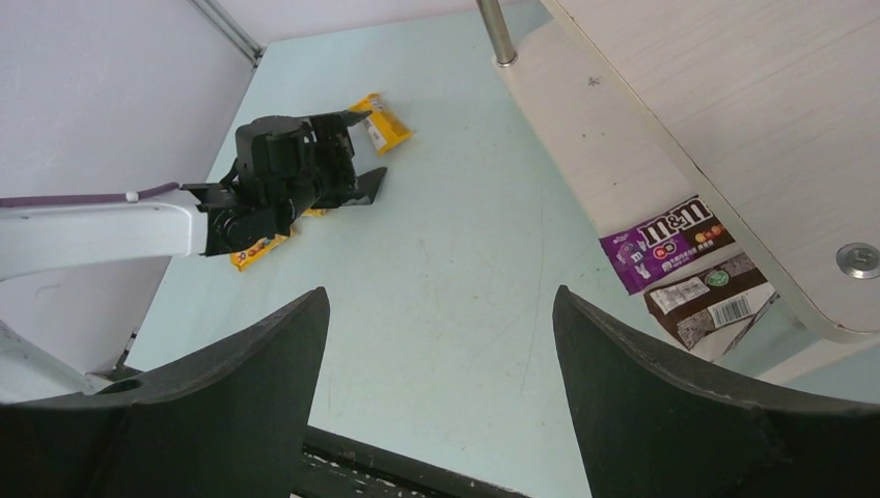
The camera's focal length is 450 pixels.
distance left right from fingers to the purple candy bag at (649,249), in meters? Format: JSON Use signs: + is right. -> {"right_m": 0.199}
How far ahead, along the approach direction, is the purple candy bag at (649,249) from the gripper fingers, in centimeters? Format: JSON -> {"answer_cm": 18.7}
